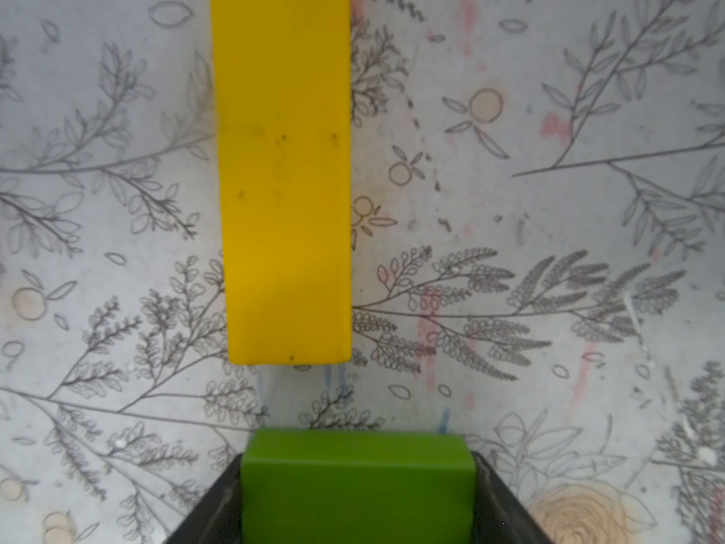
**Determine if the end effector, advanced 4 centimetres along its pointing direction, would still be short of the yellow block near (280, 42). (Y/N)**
N.

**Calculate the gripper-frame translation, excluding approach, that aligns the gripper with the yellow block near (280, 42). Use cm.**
left 1.7, then up 10.0

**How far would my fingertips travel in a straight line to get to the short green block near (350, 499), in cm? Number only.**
1.5

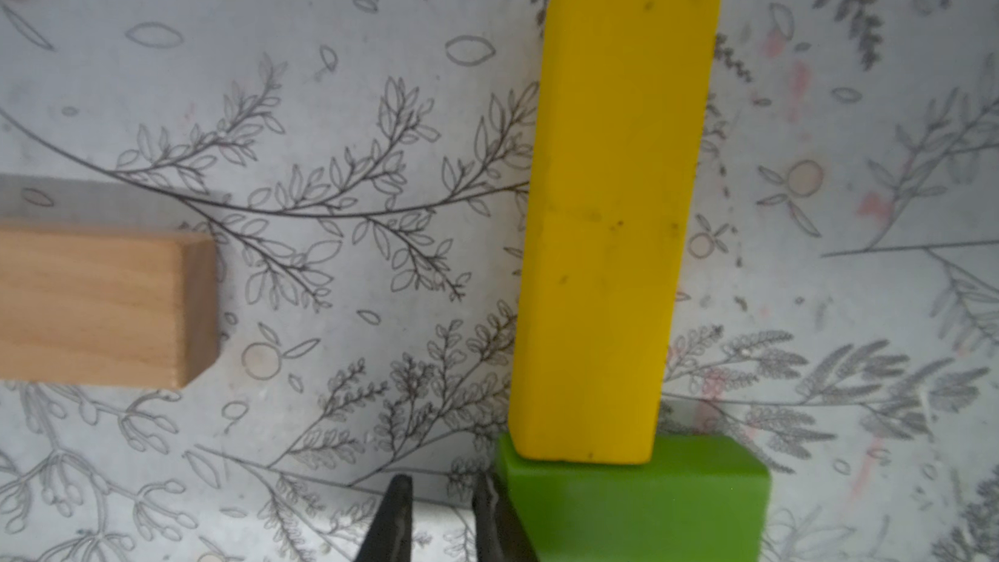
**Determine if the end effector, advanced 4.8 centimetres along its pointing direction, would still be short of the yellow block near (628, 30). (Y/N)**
N.

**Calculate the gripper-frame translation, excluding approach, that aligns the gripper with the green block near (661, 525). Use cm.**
right 4.8, then down 0.2

